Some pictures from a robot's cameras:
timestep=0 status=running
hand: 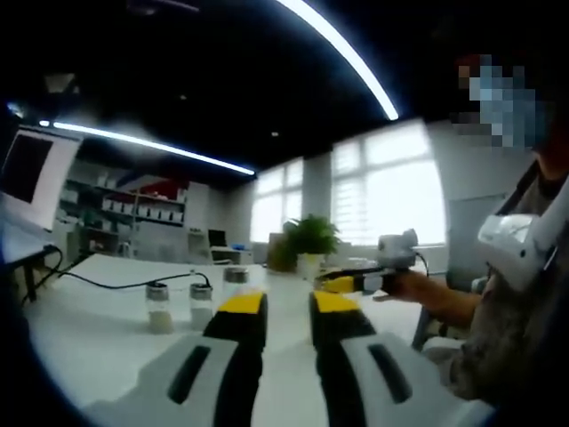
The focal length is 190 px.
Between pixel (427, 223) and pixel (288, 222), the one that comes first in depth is pixel (288, 222).
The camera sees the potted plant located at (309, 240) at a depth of 109 cm.
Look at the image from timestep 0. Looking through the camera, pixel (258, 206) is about 458 cm away.
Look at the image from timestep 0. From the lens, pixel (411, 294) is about 27 cm away.
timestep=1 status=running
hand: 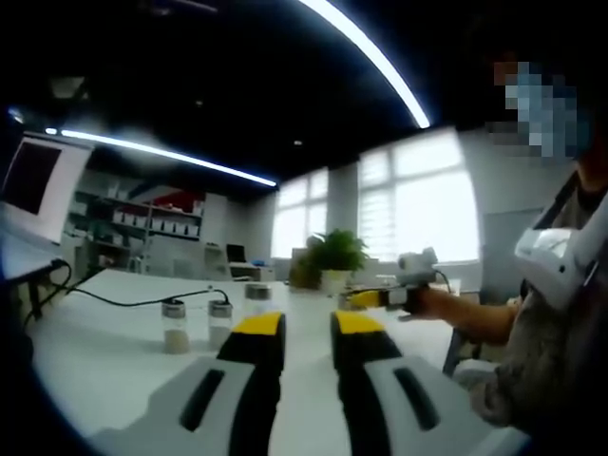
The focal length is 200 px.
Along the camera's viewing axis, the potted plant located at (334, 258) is 110 cm out.
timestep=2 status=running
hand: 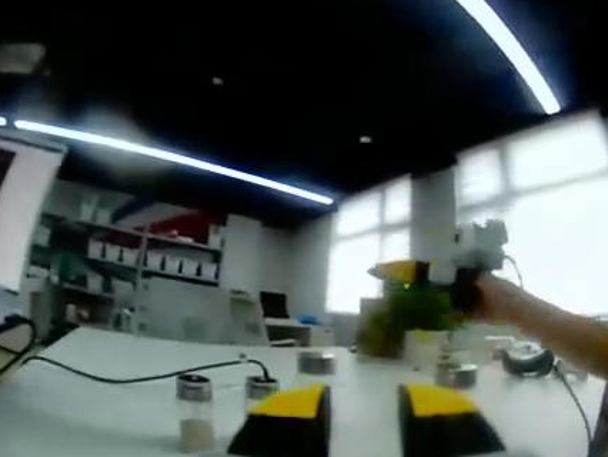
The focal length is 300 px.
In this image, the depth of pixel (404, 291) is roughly 108 cm.
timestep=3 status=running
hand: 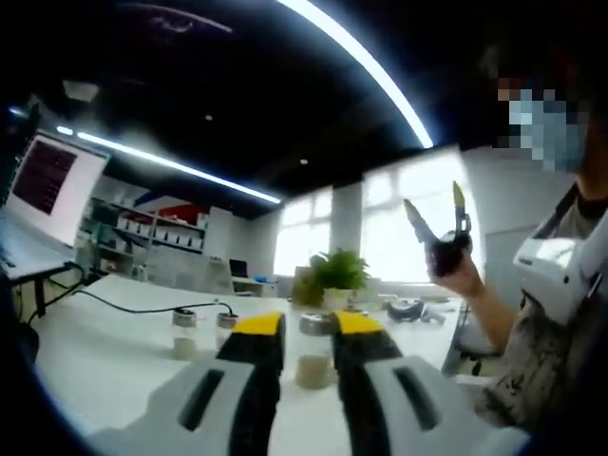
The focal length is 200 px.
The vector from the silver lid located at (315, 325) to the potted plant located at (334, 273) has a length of 89 cm.
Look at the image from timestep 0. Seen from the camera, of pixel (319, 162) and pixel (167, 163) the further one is pixel (167, 163).
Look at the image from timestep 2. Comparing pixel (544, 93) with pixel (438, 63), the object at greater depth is pixel (438, 63).
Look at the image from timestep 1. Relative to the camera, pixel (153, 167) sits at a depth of 386 cm.
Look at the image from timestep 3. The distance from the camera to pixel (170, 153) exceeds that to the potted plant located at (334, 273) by 206 cm.
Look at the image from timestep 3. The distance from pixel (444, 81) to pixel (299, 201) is 375 cm.
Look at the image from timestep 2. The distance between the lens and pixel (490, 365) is 85 cm.
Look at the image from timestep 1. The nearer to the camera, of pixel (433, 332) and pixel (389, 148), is pixel (433, 332).
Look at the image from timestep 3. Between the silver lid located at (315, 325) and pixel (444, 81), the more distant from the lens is pixel (444, 81).
